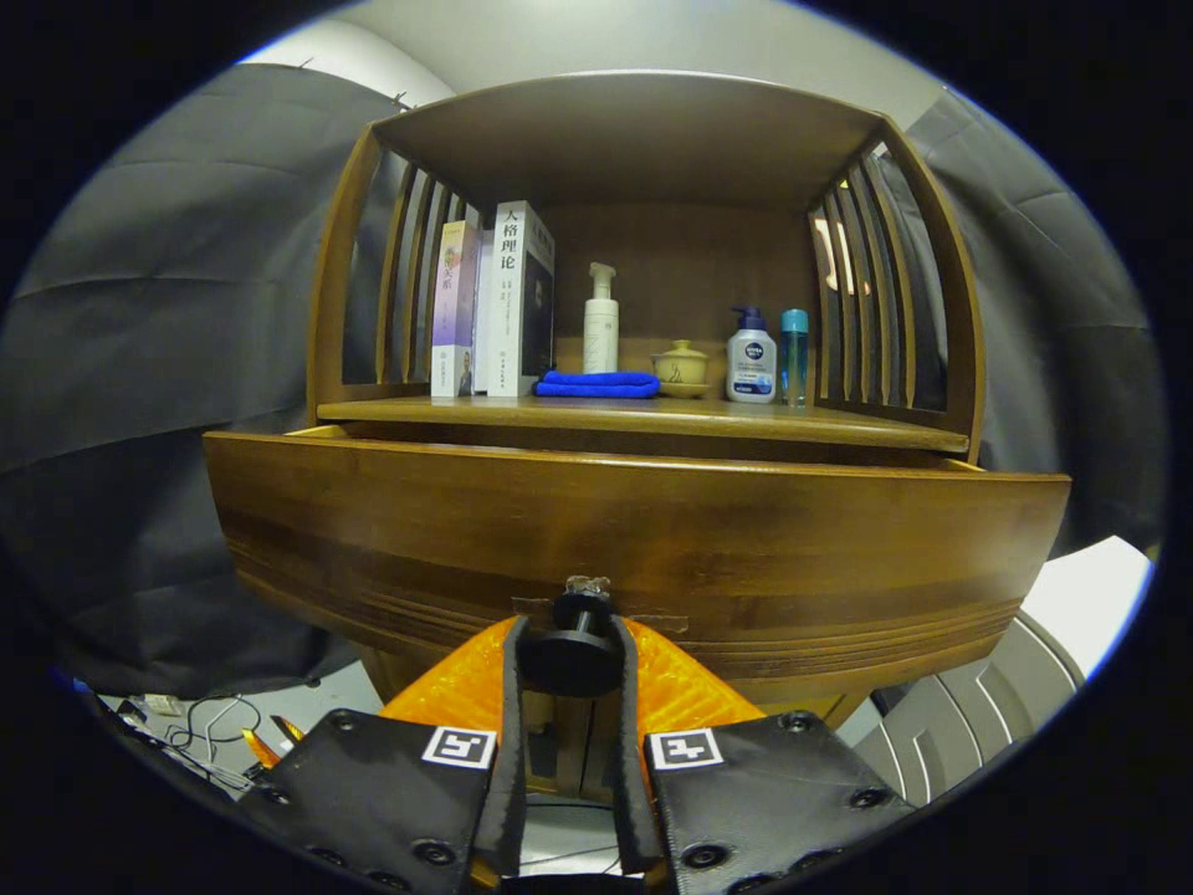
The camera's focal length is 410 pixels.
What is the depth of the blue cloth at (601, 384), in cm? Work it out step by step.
Physical span ≈ 13.4 cm
Edges: (537, 383), (659, 385)
Span in the image = √((659 - 537)² + (385 - 383)²) = 122 px
Depth = focal length · physical span / span in the image = 410 · 13.4 / 122 = 45.0 cm
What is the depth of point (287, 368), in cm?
69.2
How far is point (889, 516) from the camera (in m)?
0.139
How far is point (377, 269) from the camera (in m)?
0.789
